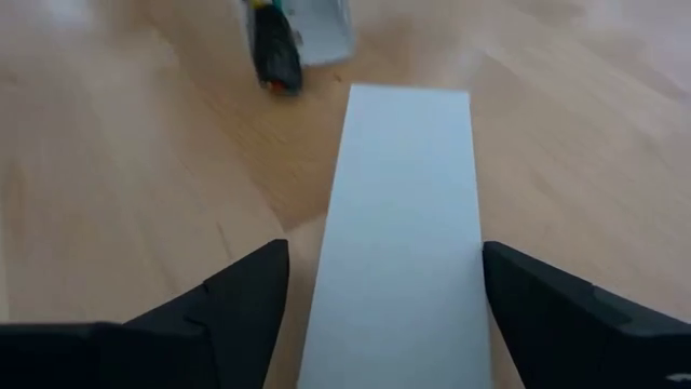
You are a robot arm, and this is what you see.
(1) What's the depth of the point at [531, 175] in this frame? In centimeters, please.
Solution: It's roughly 13.8 cm from the lens.
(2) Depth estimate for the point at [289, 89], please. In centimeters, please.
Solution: The depth is 16.3 cm.
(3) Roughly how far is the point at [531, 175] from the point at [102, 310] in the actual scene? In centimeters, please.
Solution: It comes to 16.1 cm.
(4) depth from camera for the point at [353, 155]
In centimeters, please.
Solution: That's 13.1 cm.
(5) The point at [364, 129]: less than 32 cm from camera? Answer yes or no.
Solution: Yes.
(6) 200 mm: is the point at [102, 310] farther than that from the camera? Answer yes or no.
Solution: No.
